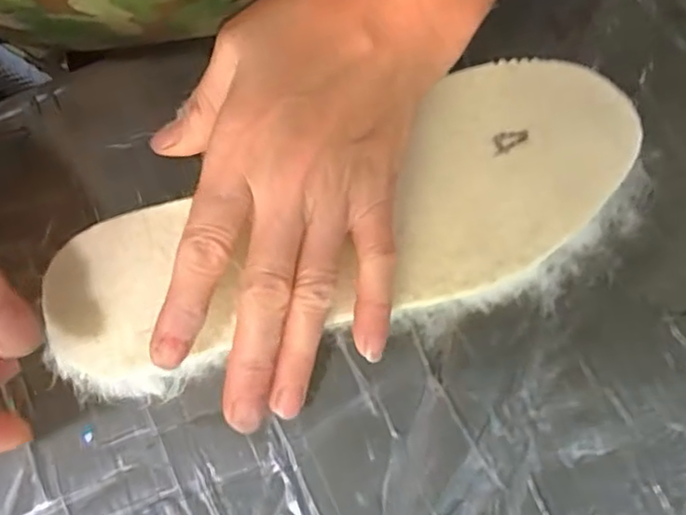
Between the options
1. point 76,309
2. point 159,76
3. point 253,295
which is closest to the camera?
point 253,295

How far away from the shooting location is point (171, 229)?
0.823 ft

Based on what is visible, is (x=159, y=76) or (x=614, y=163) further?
(x=159, y=76)

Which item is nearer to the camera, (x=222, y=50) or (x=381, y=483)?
(x=222, y=50)

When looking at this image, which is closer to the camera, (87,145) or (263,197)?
(263,197)

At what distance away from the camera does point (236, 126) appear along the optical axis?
217 mm

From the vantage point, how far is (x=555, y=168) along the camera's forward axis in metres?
0.265

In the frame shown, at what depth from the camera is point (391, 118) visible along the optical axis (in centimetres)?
23.0

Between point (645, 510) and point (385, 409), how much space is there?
0.355ft

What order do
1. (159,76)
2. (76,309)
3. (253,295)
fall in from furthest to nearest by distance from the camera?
1. (159,76)
2. (76,309)
3. (253,295)

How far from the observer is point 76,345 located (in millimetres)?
240

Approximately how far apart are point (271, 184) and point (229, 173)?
1.5 centimetres

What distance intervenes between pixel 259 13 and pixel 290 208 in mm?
69

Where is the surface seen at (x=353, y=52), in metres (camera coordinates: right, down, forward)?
(0.004, -0.069, 0.214)

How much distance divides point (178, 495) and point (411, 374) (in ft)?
0.345

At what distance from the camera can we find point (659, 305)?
0.276 metres

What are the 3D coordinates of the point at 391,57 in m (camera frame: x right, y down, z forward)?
(0.017, -0.070, 0.220)

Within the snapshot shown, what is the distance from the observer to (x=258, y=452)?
0.824ft

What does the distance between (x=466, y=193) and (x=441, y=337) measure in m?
0.061

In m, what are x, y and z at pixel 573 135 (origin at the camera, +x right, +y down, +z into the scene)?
(0.097, -0.051, 0.270)

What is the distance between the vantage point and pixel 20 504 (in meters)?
0.241

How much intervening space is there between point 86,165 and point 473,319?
18.6 cm

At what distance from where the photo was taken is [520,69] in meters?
0.282
